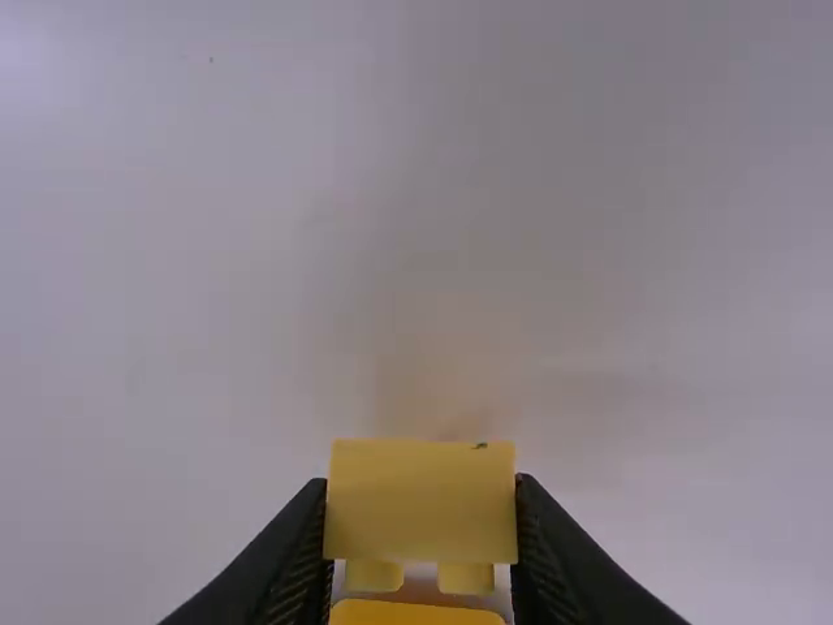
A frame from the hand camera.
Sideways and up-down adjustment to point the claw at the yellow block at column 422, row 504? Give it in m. 0.000 to the right, then 0.007 up
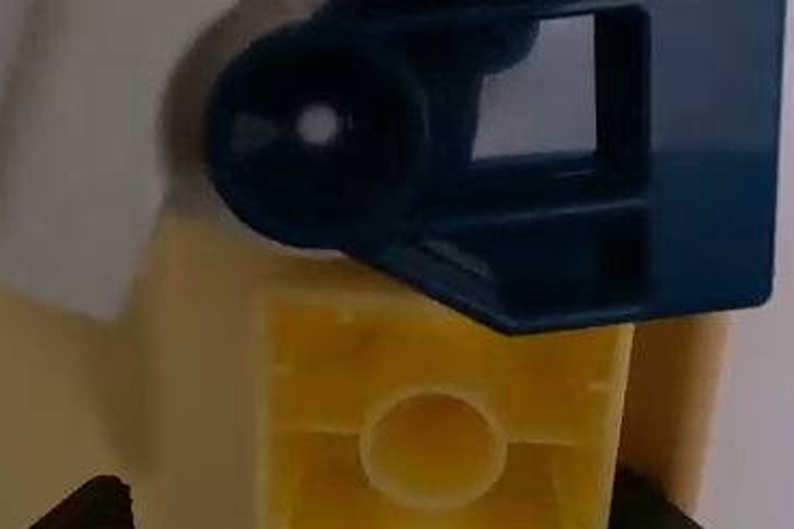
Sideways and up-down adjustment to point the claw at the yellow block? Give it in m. 0.007 to the right, then 0.012 up
